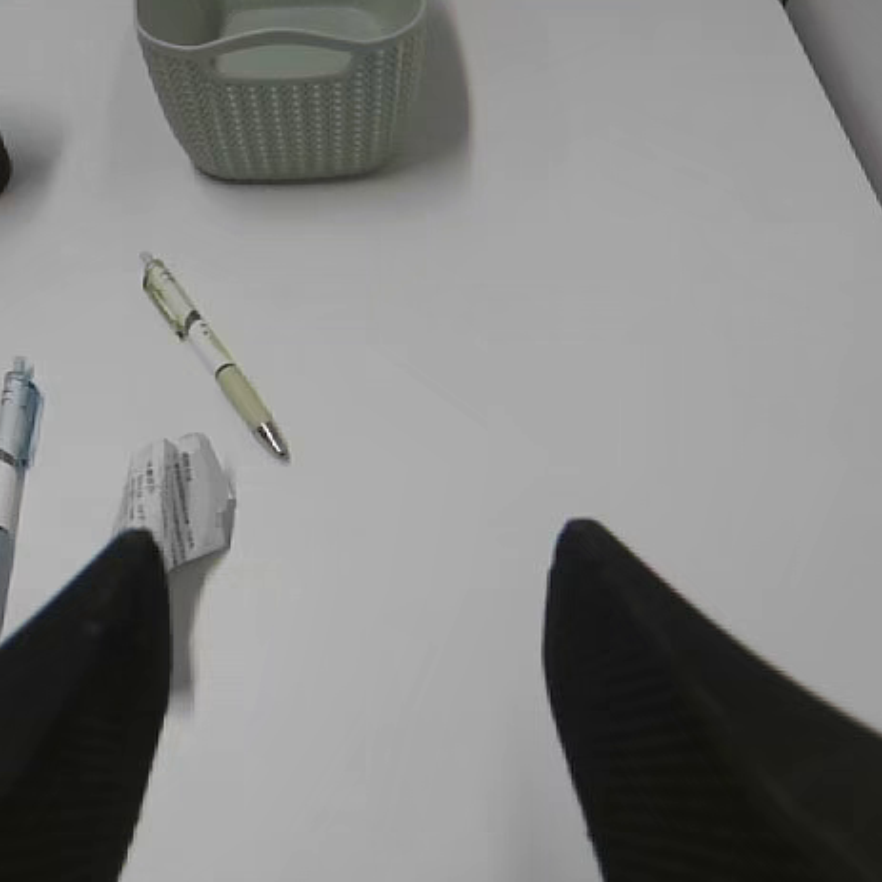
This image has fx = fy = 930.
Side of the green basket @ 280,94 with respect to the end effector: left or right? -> Left.
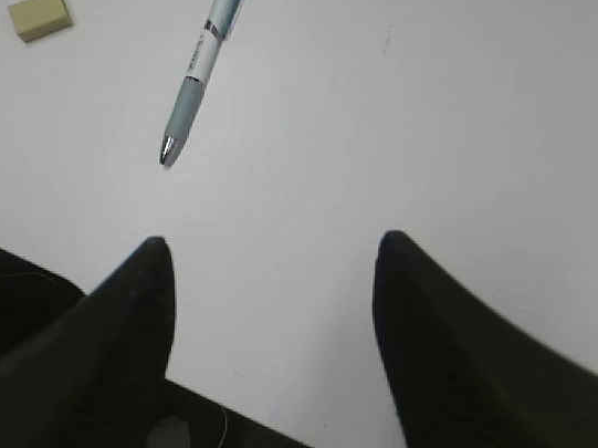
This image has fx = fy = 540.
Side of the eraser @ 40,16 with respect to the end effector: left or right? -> Left.
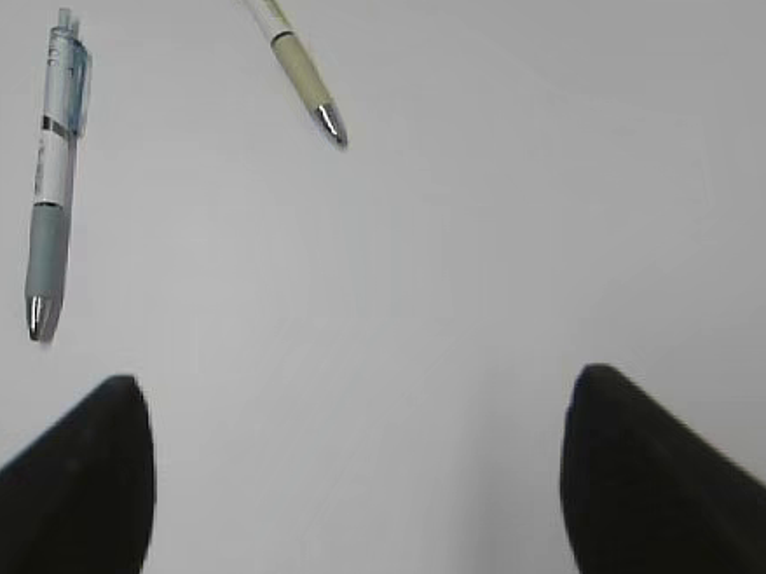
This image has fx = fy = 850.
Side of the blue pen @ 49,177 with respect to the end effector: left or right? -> Left.
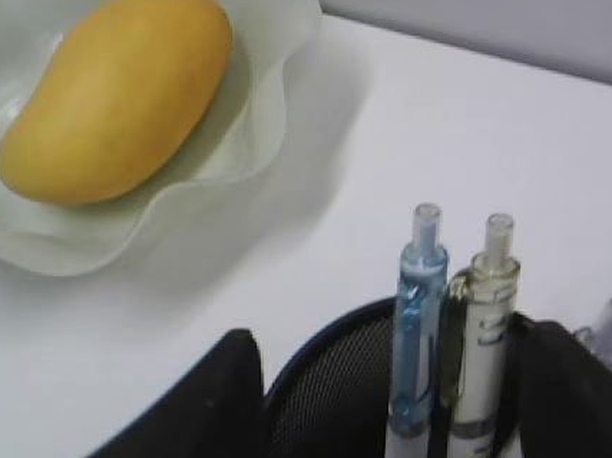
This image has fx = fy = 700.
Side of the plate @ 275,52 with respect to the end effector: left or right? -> Left.
